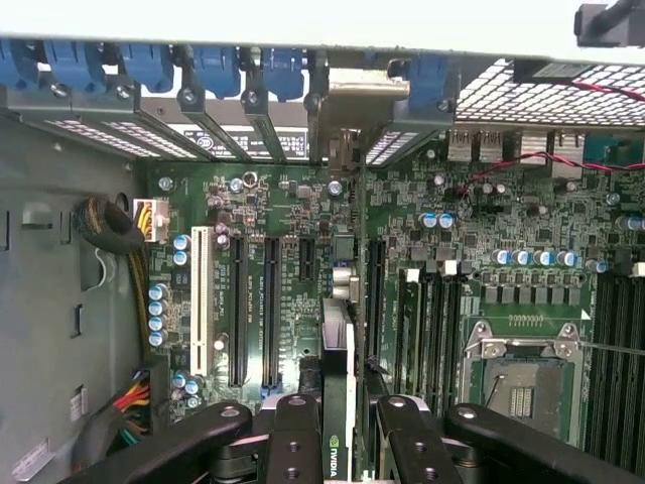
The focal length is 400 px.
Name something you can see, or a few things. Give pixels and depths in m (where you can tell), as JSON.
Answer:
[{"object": "motherboard", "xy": [292, 202], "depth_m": 0.237}, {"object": "gpu", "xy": [338, 343]}]

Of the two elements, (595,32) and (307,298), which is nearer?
(595,32)

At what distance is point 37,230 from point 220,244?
9.2cm

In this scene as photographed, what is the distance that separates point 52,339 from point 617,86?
22.9 cm

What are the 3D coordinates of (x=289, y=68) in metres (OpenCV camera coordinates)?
(-0.009, -0.051, 0.114)

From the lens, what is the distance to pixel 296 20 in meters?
0.084

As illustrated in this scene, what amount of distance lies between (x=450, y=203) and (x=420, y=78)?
0.445 ft

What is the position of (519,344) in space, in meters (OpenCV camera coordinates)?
(0.119, 0.059, 0.237)

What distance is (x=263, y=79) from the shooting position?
116 mm

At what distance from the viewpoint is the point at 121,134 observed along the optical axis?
16.2 cm

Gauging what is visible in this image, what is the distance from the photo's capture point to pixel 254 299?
0.782 ft

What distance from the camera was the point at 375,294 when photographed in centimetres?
23.9

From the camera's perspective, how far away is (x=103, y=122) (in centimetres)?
13.9

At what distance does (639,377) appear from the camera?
0.247 meters

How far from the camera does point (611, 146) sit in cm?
23.1

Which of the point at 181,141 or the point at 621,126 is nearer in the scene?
the point at 181,141

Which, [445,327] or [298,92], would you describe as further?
[445,327]

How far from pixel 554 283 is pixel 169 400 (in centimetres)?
24.5
